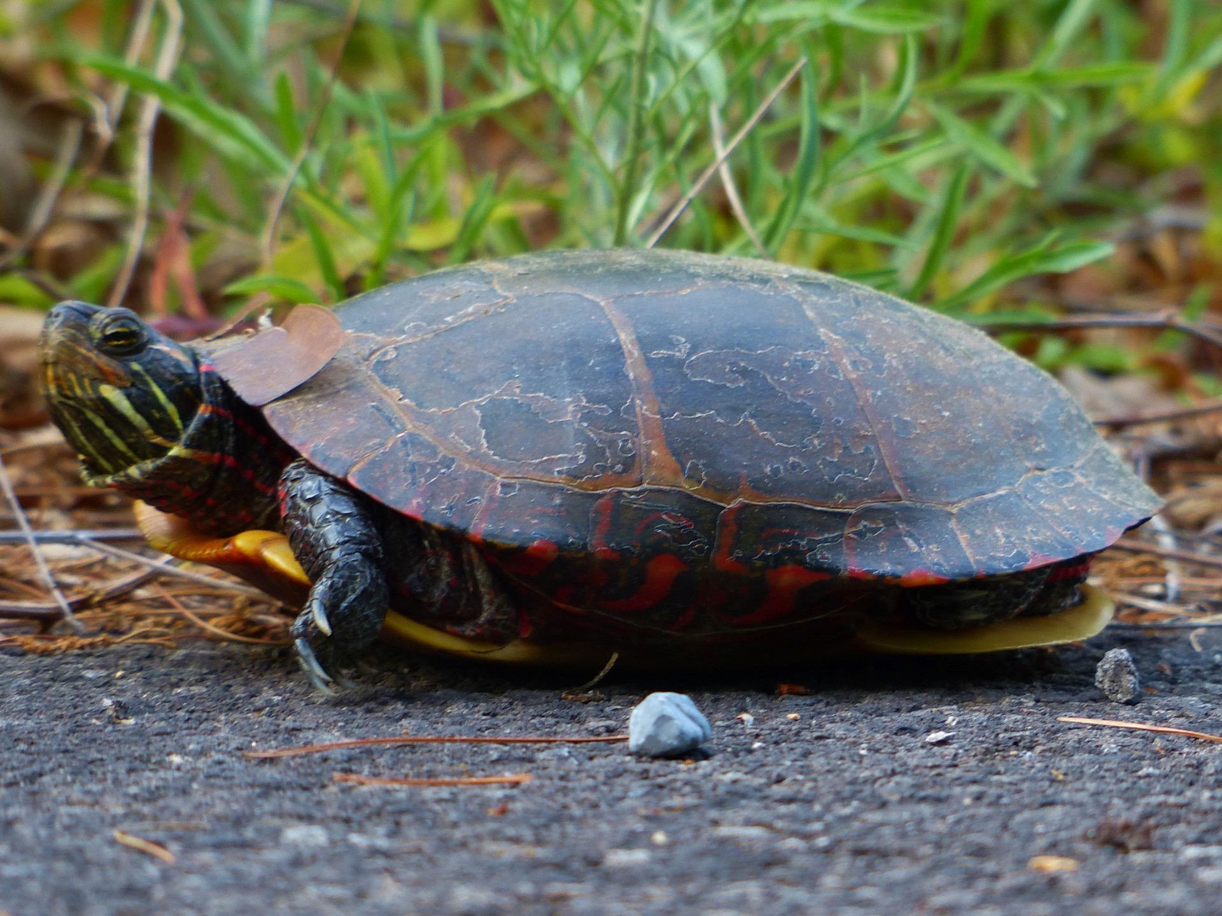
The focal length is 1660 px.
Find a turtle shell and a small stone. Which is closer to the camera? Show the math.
Turtle shell: pixel (702, 427), depth: about 29.2 cm
Small stone: pixel (666, 725), depth: about 24.9 cm
Compare the depths: 24.9 < 29.2
Closer to the camera: small stone
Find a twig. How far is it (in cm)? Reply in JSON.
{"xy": [433, 743], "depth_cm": 25.4}
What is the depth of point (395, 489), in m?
0.282
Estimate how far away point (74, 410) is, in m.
0.295
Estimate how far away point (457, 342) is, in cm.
30.0
